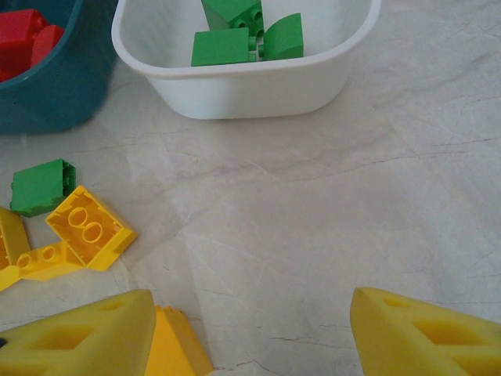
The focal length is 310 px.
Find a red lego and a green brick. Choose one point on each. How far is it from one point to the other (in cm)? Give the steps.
Red lego: pixel (48, 38), depth ≈ 20.6 cm
Green brick: pixel (220, 47), depth ≈ 20.5 cm
Difference in the image plane ≈ 11.7 cm
Depth difference = 20.6 - 20.5 = 0.1 cm
Distance = √(difference in the image plane² + depth difference²) = √(11.7² + 0.1²) = 11.7 cm
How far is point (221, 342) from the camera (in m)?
0.17
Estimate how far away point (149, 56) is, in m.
0.23
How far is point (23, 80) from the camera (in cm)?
19.0
